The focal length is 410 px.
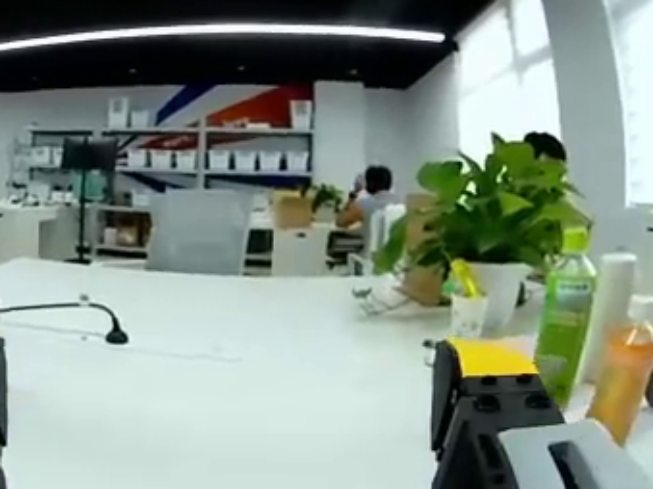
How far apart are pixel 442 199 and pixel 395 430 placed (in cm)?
47.5

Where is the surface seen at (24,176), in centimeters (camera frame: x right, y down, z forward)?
(-390.2, -75.4, 417.8)

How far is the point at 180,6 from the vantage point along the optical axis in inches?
123.18

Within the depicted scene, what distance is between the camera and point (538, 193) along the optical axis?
0.66 metres

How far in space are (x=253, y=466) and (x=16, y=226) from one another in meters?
3.55

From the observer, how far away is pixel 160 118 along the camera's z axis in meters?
4.92

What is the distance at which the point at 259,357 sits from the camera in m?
0.61

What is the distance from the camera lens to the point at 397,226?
2.706 ft

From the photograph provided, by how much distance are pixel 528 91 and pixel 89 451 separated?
3.40 m

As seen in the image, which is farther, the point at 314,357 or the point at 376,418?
the point at 314,357

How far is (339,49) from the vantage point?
4632 mm

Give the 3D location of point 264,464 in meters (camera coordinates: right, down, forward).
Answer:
(-0.043, 0.212, 0.344)

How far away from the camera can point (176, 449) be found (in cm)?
34.6

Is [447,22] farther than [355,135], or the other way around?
[355,135]

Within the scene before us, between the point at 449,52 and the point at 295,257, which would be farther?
the point at 449,52

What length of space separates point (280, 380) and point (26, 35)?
4.63 m

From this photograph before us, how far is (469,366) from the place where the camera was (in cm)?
10.2
